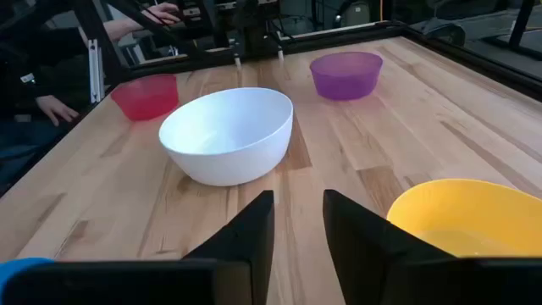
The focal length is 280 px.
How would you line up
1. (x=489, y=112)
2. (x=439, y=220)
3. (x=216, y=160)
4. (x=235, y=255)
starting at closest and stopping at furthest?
(x=235, y=255)
(x=439, y=220)
(x=216, y=160)
(x=489, y=112)

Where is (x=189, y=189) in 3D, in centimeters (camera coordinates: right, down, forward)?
(-10.1, 4.1, 31.8)

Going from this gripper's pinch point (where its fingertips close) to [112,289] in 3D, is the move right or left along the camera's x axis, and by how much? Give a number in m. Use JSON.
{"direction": "left", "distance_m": 0.032}

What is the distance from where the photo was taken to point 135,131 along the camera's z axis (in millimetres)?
460

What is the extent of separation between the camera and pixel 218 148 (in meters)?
0.372

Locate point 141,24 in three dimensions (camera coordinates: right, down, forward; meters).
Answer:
(-0.306, -0.295, 0.617)

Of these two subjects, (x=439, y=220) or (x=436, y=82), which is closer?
(x=439, y=220)

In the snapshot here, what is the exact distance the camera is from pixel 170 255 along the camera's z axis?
247mm

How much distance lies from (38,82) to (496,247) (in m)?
0.982

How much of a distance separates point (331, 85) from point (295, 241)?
0.277 meters

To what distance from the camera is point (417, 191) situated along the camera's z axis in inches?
8.29

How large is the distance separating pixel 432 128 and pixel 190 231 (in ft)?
1.032

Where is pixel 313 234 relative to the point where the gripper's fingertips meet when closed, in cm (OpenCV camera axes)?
(2.2, 5.3, 13.5)

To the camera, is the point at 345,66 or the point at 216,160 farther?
the point at 345,66

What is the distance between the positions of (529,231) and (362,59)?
0.360 meters

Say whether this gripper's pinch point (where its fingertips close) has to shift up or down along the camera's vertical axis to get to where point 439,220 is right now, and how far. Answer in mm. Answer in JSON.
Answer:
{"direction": "down", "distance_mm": 36}

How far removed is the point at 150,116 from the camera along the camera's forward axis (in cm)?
48.8

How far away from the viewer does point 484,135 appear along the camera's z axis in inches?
12.76

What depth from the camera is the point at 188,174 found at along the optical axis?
0.340 metres

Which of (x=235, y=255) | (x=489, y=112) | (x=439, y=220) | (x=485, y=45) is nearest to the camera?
(x=235, y=255)

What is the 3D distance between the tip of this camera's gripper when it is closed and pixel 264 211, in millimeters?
30

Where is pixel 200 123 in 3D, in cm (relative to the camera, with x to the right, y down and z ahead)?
(-10.4, -4.2, 37.5)

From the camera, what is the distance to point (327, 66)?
482 mm

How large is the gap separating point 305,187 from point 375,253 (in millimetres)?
231

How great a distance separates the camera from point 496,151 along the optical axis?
0.301 m

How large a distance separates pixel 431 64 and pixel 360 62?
157 mm
